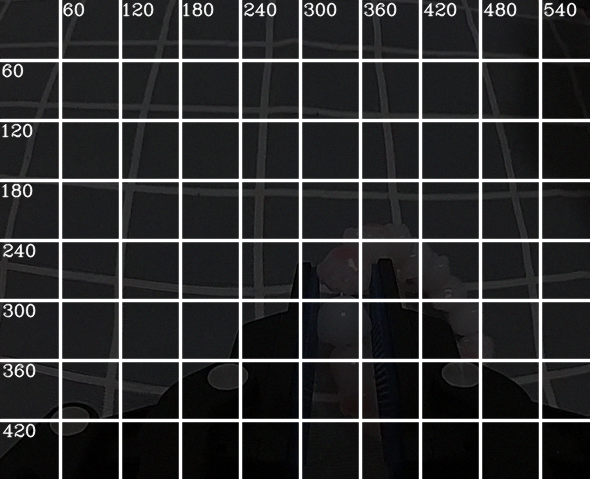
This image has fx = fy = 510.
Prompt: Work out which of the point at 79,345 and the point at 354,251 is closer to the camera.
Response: The point at 354,251, I think.

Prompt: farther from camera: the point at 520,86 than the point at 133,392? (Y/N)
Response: Y

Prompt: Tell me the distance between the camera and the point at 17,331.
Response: The depth is 164 millimeters.

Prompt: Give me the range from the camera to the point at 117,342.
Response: I'd estimate 164 millimeters.

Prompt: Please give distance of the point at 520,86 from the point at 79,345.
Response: It comes to 214 millimeters.

